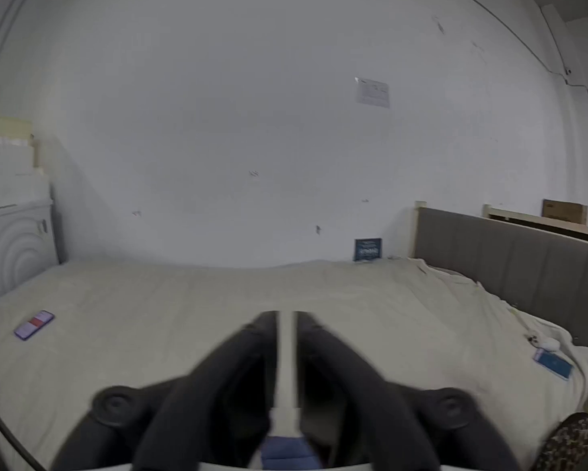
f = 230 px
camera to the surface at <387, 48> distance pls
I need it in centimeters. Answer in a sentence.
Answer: The distance from the camera to the surface at <387, 48> is 103.9 centimetres.
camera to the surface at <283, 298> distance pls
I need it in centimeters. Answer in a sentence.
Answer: The distance from the camera to the surface at <283, 298> is 81.5 centimetres.
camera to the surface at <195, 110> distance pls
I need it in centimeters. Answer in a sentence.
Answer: The distance from the camera to the surface at <195, 110> is 96.4 centimetres.
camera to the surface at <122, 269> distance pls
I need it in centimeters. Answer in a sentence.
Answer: The distance from the camera to the surface at <122, 269> is 90.5 centimetres.
